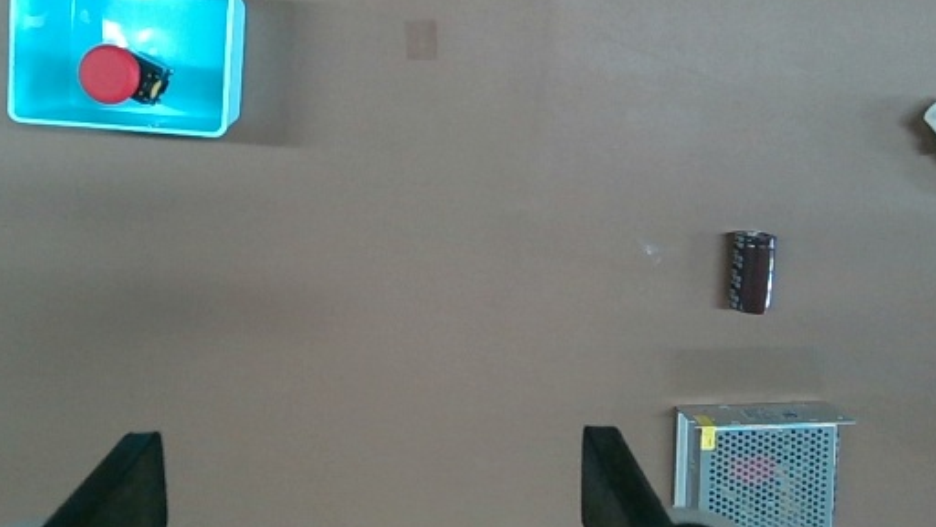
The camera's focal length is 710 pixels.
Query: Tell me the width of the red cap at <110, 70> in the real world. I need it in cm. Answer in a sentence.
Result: I'd put it at 3.9 cm.
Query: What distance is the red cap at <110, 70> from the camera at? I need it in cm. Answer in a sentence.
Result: It's about 45.5 cm away.
